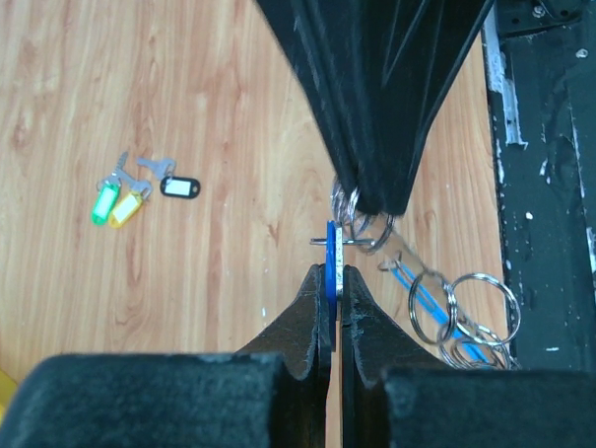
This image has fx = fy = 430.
Determine whether the surface at [287, 277] is positioned farther from the camera than the surface at [108, 93].
(A) Yes
(B) No
B
depth from camera for the surface at [96, 179]
(A) 50.6 cm
(B) 80.2 cm
A
is the surface at [67, 324] closer than 70 cm to the camera
(A) Yes
(B) No
A
Camera-to-surface at [107, 266] range?
(A) 47.3 cm
(B) 12.5 cm
(C) 91.8 cm
(D) 24.4 cm
A
camera to the surface at [188, 22] distance pls
(A) 12.7 cm
(B) 6.3 cm
(C) 25.4 cm
(D) 51.0 cm
D
Range to the surface at [454, 290]?
(A) 34.3 cm
(B) 3.9 cm
(C) 16.6 cm
(D) 8.0 cm
A
